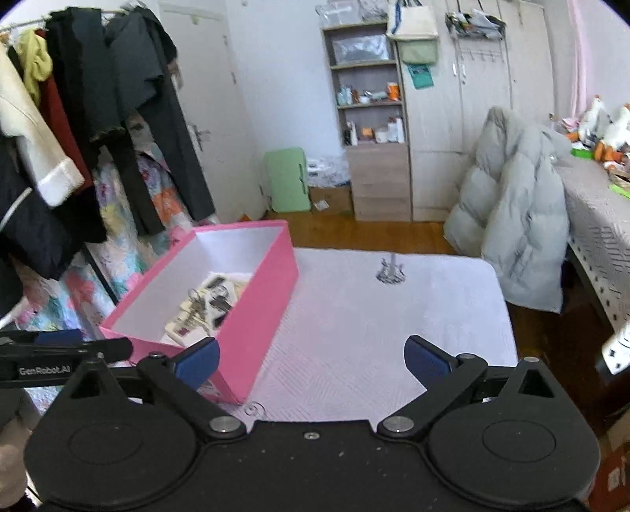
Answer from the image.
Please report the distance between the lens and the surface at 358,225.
2.24 m
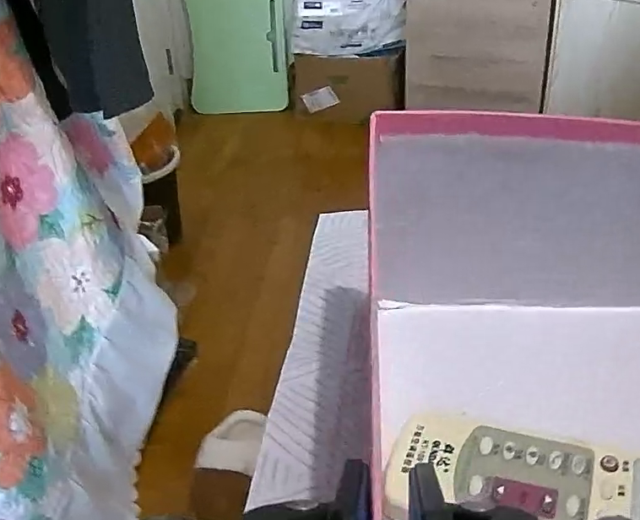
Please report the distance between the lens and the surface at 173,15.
2.24 m
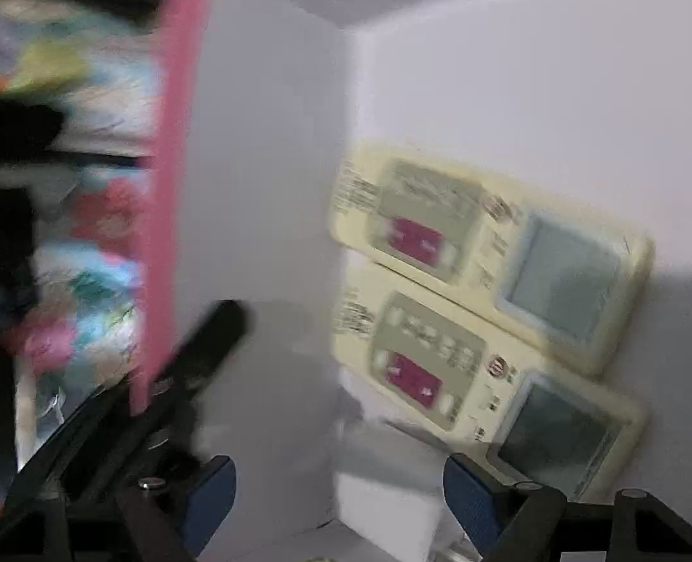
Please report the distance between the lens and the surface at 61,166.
0.62 m
